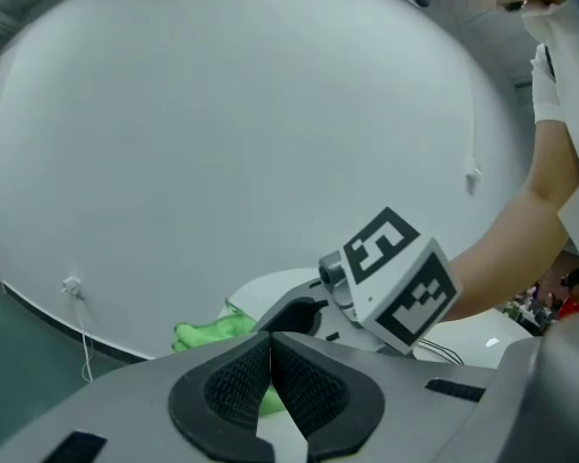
camera-to-spot at (352, 126) distance: 54.1 cm
the spot at (247, 273) z-depth: 56.4 cm
3D distance between the spot at (352, 126) and the spot at (273, 130): 26.4 cm
est. distance the spot at (202, 170) to the spot at (309, 88): 42.9 cm
the spot at (202, 170) depth from viewpoint: 48.6 cm
the spot at (236, 118) distance to camera: 47.5 cm
